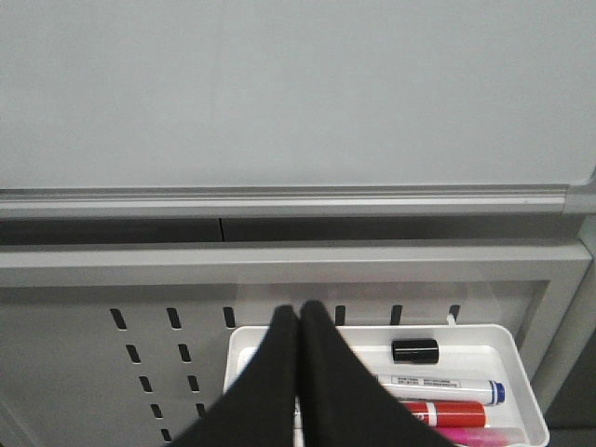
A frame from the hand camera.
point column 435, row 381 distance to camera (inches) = 12.1
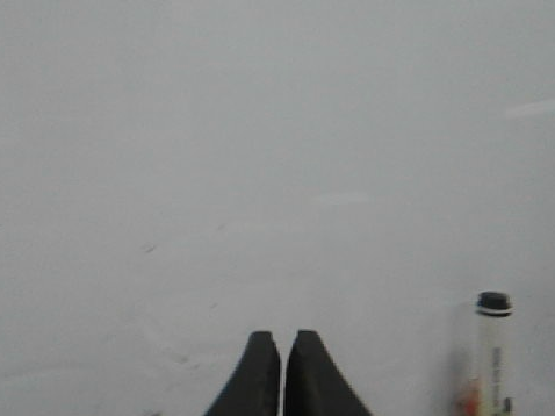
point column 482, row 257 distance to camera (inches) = 11.2
